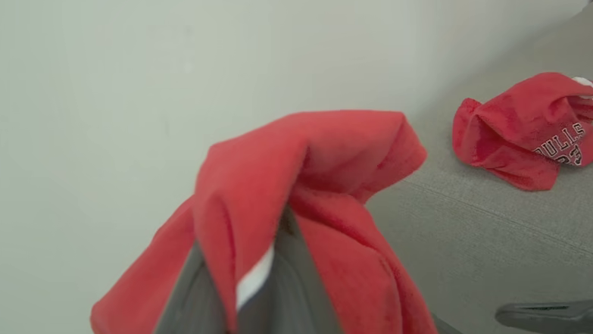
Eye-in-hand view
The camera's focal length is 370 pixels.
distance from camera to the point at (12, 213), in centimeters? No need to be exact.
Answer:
Looks like 42 centimeters.
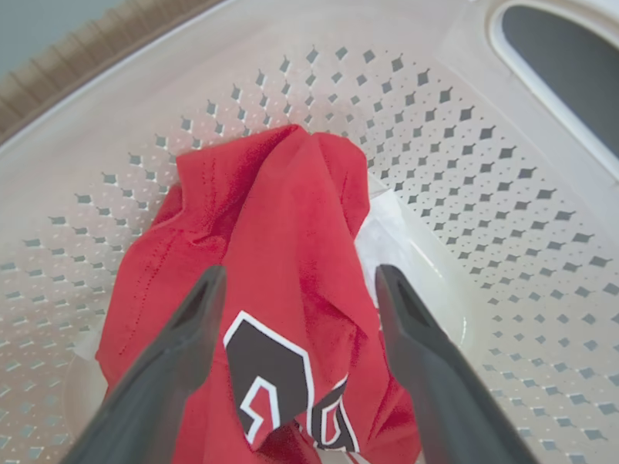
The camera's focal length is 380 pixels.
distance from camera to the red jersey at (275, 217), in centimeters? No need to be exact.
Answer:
Looks like 16 centimeters.
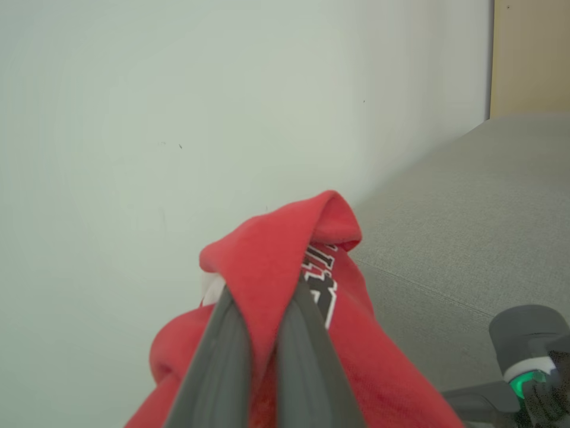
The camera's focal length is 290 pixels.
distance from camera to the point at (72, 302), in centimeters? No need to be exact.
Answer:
Looks like 49 centimeters.
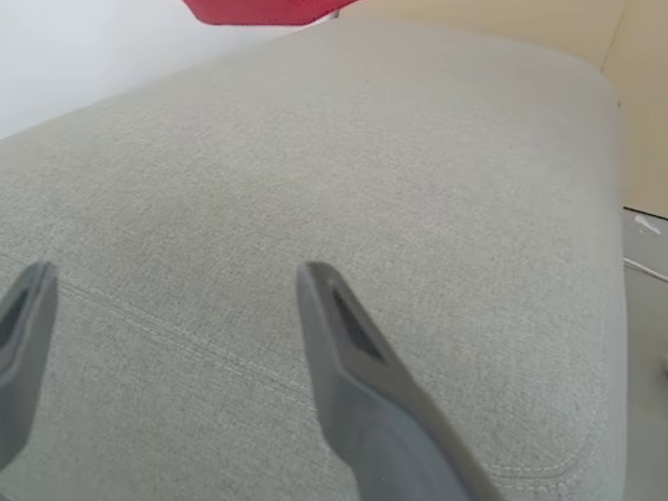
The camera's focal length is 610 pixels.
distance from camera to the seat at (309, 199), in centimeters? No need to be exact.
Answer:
Looks like 48 centimeters.
